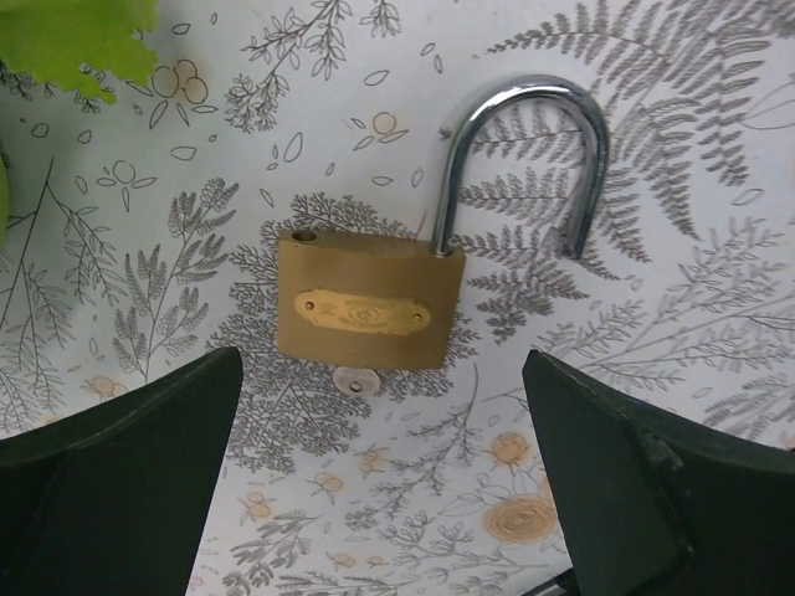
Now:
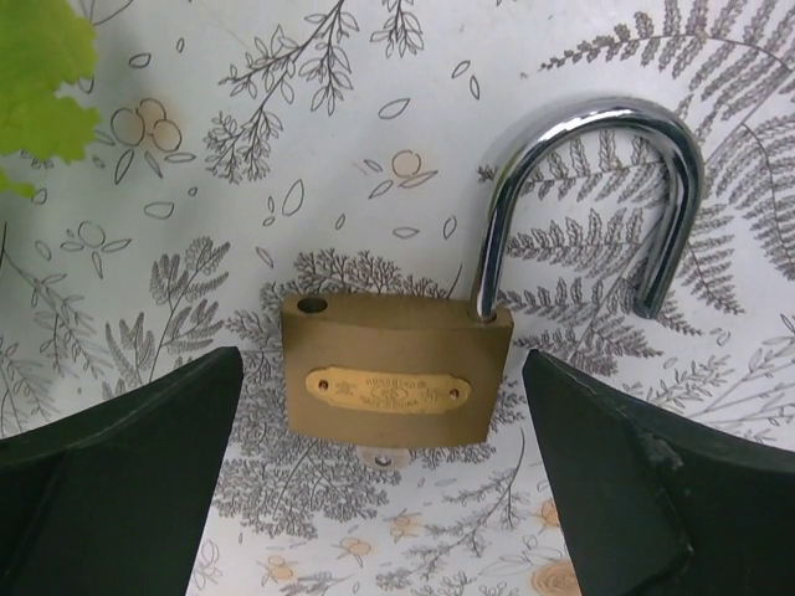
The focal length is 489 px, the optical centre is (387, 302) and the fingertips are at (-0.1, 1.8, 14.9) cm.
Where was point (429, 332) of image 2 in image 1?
[398, 261]
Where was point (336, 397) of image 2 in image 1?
[319, 318]
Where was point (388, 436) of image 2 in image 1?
[361, 355]
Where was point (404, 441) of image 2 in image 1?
[374, 361]
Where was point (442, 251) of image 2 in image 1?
[411, 198]
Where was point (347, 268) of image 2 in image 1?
[333, 210]
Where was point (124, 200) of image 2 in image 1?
[155, 143]
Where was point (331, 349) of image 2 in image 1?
[317, 273]
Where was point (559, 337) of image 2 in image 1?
[505, 278]
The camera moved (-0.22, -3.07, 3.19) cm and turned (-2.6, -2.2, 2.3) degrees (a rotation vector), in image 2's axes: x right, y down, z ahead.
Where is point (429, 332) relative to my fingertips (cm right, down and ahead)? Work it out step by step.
Match in image 1: (398, 261)
Lens distortion: small
With the camera's turn undone = (398, 261) rotated by (2.6, 2.2, -2.3) degrees = (415, 238)
Parallax in y = 238 - 332 = -94 px
Pixels from centre = 238 - 302 = -64 px
Depth = (focal length · move down - pixels from centre · move ahead) / parallax = (489 · (-3.07) - (-64) · 3.19) / (-94) = (-1501.23 - (-204.16)) / (-94) = -1297.07 / (-94) = 13.8 cm
Right of the camera = (x - centre x) · depth / focal length = (429 - 387) · 13.8 / 489 = 1.2 cm
Down from the camera = (y - centre y) · depth / focal length = (332 - 302) · 13.8 / 489 = 0.8 cm
Offset = (right, down, depth) - fingertips = (1.2, 0.8, 13.8) - (-0.1, 1.8, 14.9) = (1.3, -1.0, -1.1) cm
Between the fingers? maybe
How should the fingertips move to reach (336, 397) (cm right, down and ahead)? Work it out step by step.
Match in image 1: (319, 318)
Lens distortion: small
With the camera's turn undone = (319, 318) rotated by (2.6, 2.2, -2.3) degrees = (338, 298)
Parallax in y = 298 - 397 = -99 px
Pixels from centre = 298 - 302 = -4 px
Depth = (focal length · move down - pixels from centre · move ahead) / parallax = (489 · (-3.07) - (-4) · 3.19) / (-99) = (-1501.23 - (-12.76)) / (-99) = -1488.47 / (-99) = 15.0 cm
Right of the camera = (x - centre x) · depth / focal length = (336 - 387) · 15.0 / 489 = -1.6 cm
Down from the camera = (y - centre y) · depth / focal length = (397 - 302) · 15.0 / 489 = 2.9 cm
Offset = (right, down, depth) - fingertips = (-1.6, 2.9, 15.0) - (-0.1, 1.8, 14.9) = (-1.5, 1.1, 0.1) cm
Between the fingers? yes
